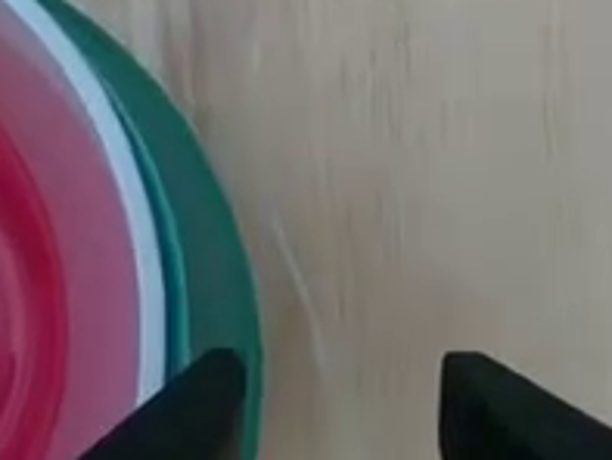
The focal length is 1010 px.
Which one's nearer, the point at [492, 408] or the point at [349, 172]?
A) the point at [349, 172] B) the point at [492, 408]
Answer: B) the point at [492, 408]
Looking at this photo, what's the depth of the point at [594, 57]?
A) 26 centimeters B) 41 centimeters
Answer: A) 26 centimeters
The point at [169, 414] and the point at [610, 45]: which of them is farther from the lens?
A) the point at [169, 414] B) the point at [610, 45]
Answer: B) the point at [610, 45]
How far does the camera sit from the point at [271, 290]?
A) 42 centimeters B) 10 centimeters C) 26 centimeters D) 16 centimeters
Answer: C) 26 centimeters
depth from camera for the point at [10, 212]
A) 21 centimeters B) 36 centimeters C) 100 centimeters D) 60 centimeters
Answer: A) 21 centimeters
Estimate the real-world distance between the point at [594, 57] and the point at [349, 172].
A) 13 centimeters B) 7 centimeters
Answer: B) 7 centimeters
